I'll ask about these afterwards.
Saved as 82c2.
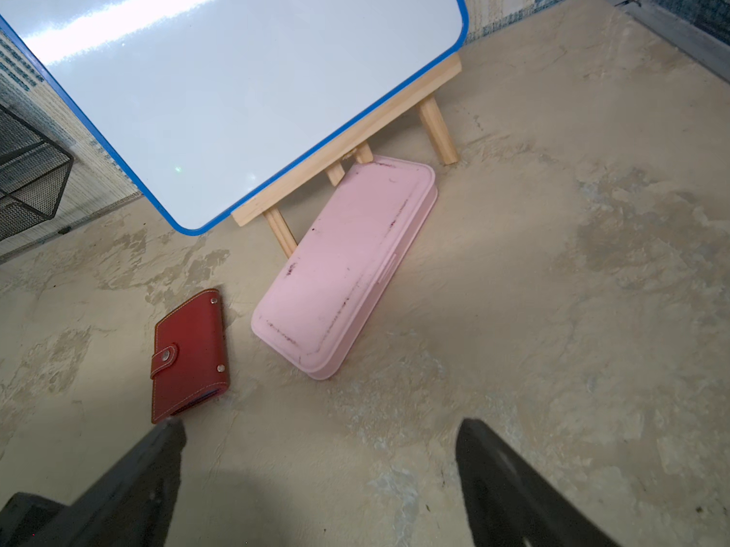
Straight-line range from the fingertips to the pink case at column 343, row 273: 7.3 inches.
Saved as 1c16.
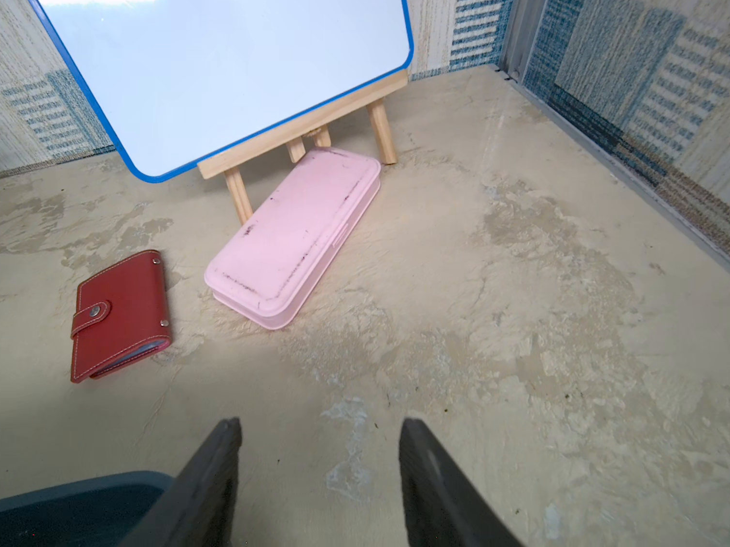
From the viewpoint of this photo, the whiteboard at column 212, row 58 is 10.8 inches away.
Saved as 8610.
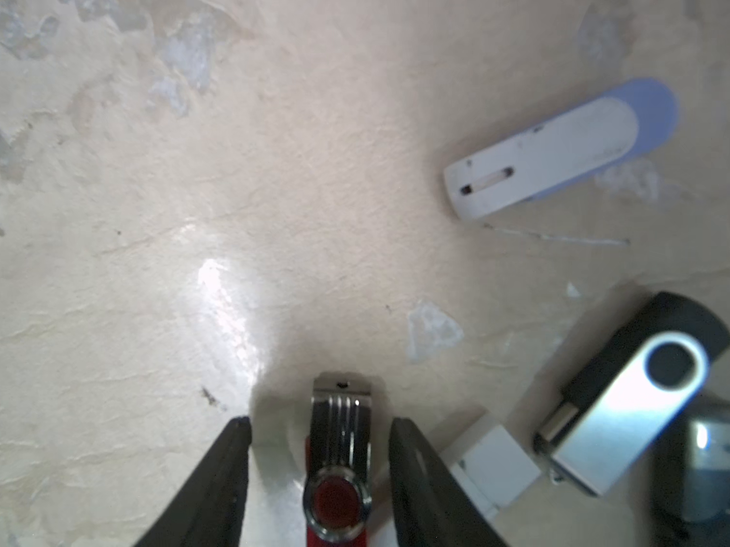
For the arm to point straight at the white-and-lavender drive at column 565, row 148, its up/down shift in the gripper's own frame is 2.9 inches up.
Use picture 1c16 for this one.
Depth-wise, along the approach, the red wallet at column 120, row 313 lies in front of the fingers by 6.8 inches.
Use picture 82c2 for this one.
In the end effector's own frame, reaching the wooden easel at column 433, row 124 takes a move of 4.0 inches right, 2.1 inches up and 10.1 inches forward.
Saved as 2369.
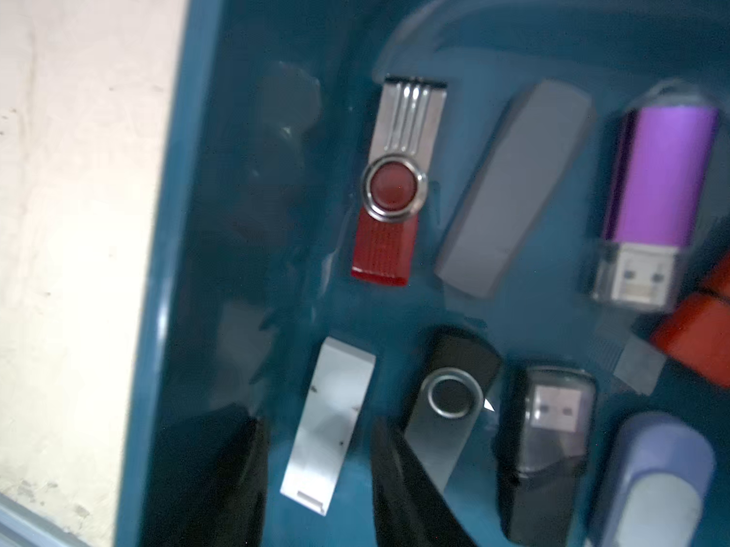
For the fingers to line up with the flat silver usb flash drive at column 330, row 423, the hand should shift 0.1 inches right.
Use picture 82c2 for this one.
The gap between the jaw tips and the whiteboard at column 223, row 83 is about 9.8 inches.
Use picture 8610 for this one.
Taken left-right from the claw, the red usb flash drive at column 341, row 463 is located 0.2 inches right.
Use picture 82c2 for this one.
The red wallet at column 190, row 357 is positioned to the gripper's left.
